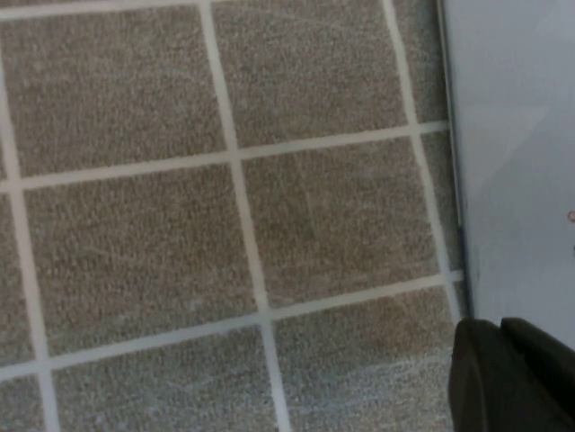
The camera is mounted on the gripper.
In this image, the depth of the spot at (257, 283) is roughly 14.4 cm.
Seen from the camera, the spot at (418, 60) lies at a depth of 16.7 cm.
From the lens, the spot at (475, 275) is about 15.6 cm away.
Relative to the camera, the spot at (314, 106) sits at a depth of 15.7 cm.
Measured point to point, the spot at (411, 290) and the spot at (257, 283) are 4.4 cm apart.
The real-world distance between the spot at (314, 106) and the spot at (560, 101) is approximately 7.3 cm.
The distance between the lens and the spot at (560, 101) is 16.1 cm.
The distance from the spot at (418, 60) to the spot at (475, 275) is 6.7 cm.
